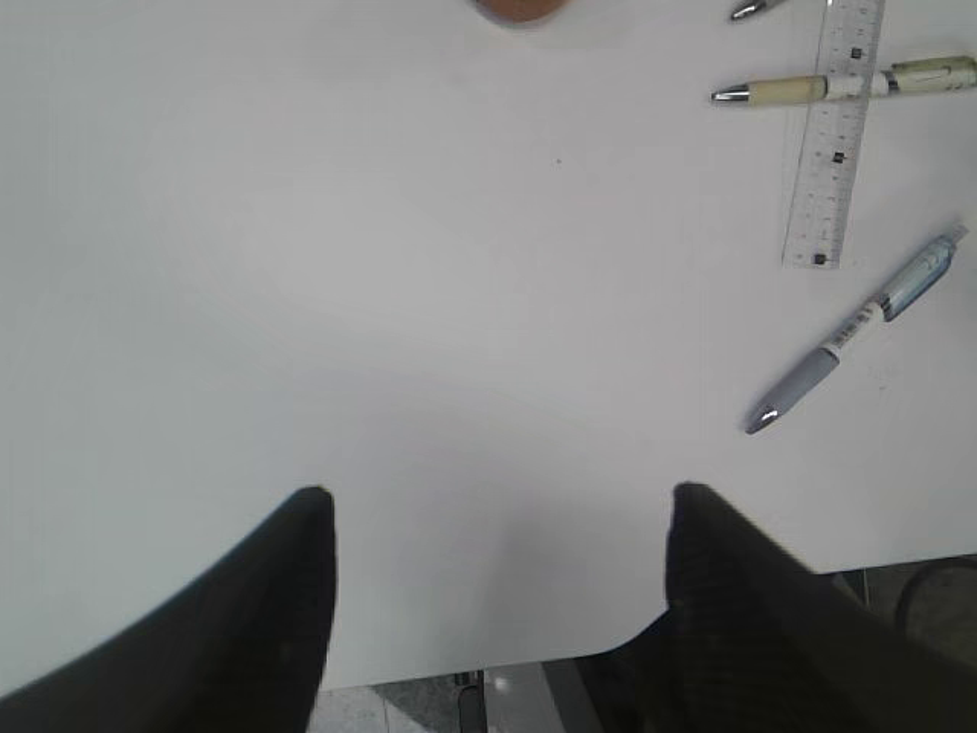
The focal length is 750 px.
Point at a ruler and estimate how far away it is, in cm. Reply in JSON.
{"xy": [835, 159], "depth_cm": 37.3}
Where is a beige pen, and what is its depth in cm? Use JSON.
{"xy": [954, 72], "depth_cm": 37.2}
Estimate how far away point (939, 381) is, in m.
0.38
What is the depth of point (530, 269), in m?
0.37
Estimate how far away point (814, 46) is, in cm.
37.5
